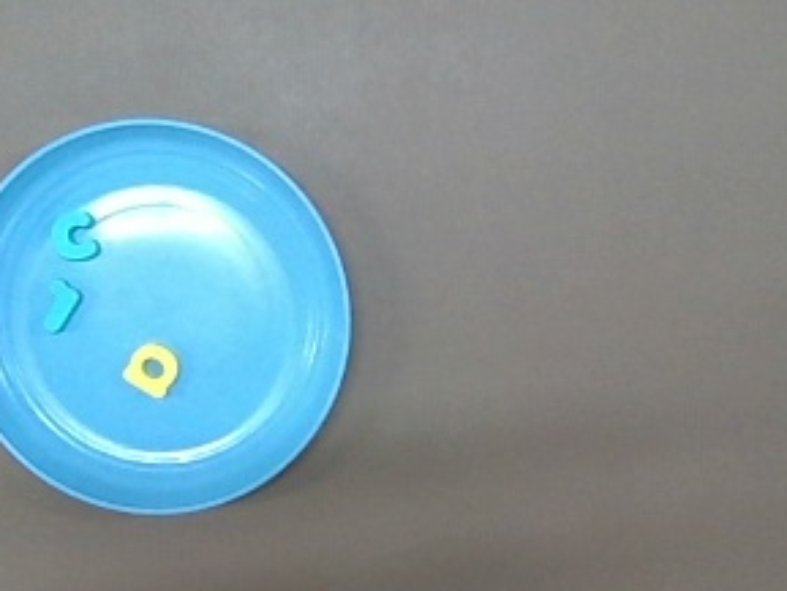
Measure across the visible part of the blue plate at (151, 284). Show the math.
True size ≈ 19.8 cm
Edges: (152, 121), (152, 513)
Size in the image = 513 - 121 = 392 px
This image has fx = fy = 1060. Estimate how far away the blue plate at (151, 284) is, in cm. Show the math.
Depth = focal length × true size / size in the image = 1060 × 19.8 / 392 = 53.5 cm
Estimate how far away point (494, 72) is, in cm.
53.5
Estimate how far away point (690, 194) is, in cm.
54.9
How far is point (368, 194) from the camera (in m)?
0.54
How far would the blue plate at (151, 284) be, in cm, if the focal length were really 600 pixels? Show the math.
Depth = focal length × true size / size in the image = 600 × 19.8 / 392 = 30.3 cm
